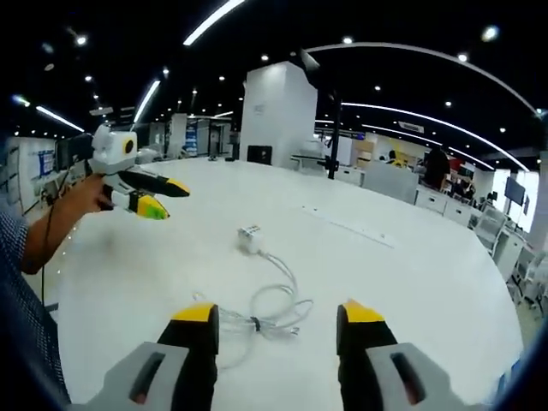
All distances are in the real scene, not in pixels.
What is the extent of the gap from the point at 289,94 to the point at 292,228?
113.78 inches

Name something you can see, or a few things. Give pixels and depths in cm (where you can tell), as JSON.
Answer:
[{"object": "charger adapter", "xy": [249, 239], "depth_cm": 27.0}, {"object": "long white power strip", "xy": [348, 227], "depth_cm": 41.4}, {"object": "white cable", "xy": [273, 309]}]

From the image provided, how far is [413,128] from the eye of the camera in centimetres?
370.4

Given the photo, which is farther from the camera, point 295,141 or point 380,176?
point 295,141

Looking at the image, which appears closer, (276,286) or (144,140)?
(276,286)

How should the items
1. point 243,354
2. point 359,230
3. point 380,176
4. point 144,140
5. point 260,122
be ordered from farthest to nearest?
point 144,140, point 260,122, point 380,176, point 359,230, point 243,354

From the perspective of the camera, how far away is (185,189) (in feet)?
0.95

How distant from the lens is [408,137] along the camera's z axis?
3.98 meters

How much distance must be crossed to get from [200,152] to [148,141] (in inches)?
80.44

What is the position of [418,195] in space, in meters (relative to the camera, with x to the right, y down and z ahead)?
(1.654, -0.249, 1.643)

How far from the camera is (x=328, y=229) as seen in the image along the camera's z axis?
1.285ft

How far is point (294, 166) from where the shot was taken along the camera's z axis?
297.0 cm

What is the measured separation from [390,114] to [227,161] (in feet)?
16.46

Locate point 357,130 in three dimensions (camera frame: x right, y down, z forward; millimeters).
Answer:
(2470, -2653, 4728)

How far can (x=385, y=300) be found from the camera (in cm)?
19.7

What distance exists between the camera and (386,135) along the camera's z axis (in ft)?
14.29

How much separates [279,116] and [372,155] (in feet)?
5.95

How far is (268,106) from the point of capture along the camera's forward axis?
2.61m
